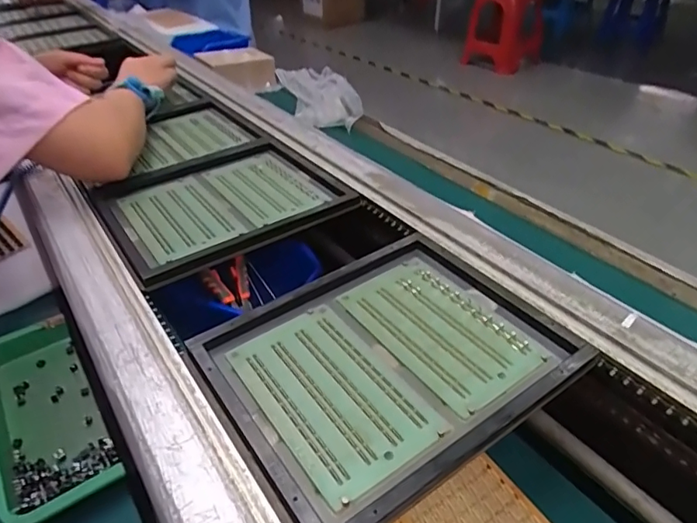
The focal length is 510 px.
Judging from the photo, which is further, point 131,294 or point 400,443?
point 131,294

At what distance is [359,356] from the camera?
353 millimetres

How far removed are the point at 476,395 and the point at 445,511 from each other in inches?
4.22

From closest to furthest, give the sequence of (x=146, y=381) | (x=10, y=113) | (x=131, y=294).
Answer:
(x=146, y=381) → (x=131, y=294) → (x=10, y=113)

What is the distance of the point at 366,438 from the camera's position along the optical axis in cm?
30.3

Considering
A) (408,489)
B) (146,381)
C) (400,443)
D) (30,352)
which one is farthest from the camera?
(30,352)

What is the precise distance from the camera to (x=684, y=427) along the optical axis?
1.017ft

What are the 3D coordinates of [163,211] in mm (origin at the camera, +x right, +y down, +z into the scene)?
(-186, -50, 512)

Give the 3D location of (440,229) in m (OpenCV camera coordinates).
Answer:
(0.082, -0.029, 0.455)

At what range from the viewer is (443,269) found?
42.3 centimetres

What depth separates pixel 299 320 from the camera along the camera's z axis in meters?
0.382

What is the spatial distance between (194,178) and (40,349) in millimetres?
229

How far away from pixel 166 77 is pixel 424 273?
0.552 metres

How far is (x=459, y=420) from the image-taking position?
0.310 metres

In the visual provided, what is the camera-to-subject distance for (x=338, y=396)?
328 millimetres

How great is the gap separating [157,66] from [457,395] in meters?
0.644

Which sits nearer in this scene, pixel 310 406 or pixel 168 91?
pixel 310 406

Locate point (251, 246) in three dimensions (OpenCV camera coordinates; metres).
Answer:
(-0.088, -0.014, 0.463)

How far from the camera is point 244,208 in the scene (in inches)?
19.73

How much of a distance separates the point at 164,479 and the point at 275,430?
67 mm

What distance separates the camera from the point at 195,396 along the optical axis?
32.1 cm

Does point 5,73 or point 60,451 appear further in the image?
point 5,73

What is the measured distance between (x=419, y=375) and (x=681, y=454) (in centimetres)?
17.1
